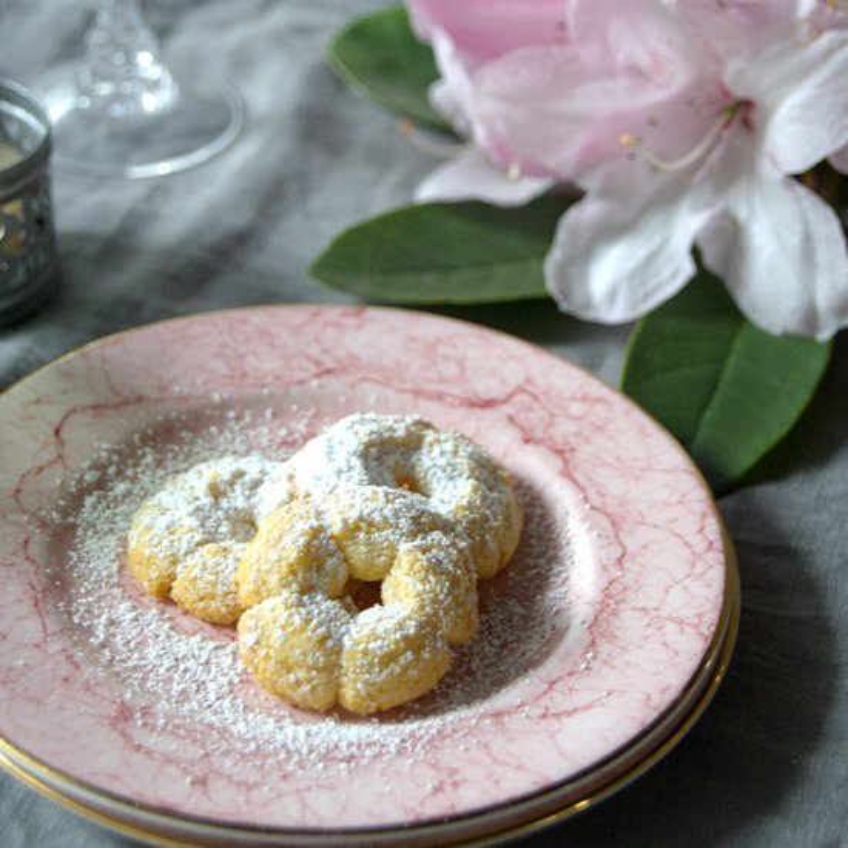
| est. length of the clear glass base at <141, 130> (metres) | 0.062 |
| the white flower petal at <625, 244> width across (metres) | 0.036 |
| the ring-shaped cookie at <417, 472> max extent (metres) | 0.052 |
